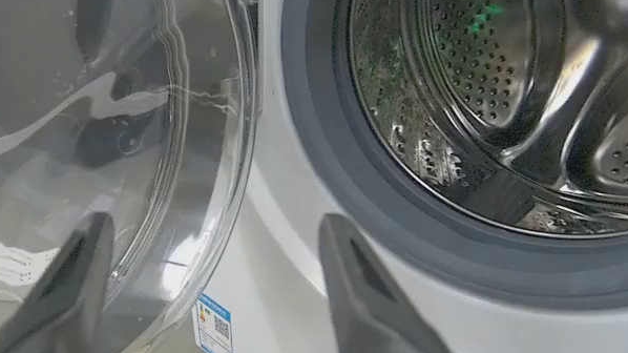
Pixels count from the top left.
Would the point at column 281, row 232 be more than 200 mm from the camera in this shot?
Yes.

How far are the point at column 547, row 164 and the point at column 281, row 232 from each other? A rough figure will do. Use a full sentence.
In the real scene, the point at column 547, row 164 and the point at column 281, row 232 are separated by 404 mm, point to point.

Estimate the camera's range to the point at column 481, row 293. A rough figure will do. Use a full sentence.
Seen from the camera, the point at column 481, row 293 lies at a depth of 413 mm.

